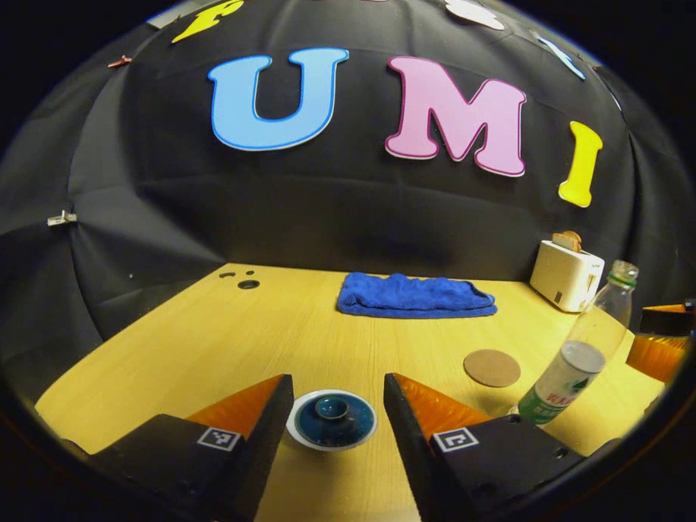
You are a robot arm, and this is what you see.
Tell me the distance from the viewpoint to the table @ (x=212, y=331).
[A] 58.6cm
[B] 37.2cm
[C] 23.6cm
[D] 14.9cm
B
how far the table @ (x=212, y=331) from the lidded teacup @ (x=332, y=419)
[A] 31.2cm
[B] 51.4cm
A
Out of the lidded teacup @ (x=332, y=419) and the point at (x=443, y=144), which is closer in?
[A] the point at (x=443, y=144)
[B] the lidded teacup @ (x=332, y=419)
B
